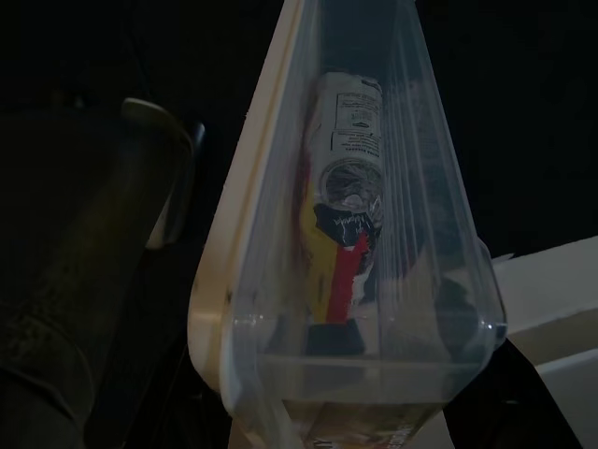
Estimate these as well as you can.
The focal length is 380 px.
[request] Calculate the distance from pixel x=269, y=176 to pixel x=138, y=71. Use centimetres. Use a full sentence.
[reply] A string stretched from pixel x=269, y=176 to pixel x=138, y=71 would measure 56.1 centimetres.
[request] What depth does the camera see pixel x=260, y=204 at (centimetres)? Use a full sentence.
[reply] From the viewpoint of this photo, pixel x=260, y=204 is 8.2 centimetres away.
[request] What's the camera's distance to pixel x=269, y=176 (centimetres)? Use a full sentence.
[reply] In this image, the depth of pixel x=269, y=176 is roughly 9.1 centimetres.
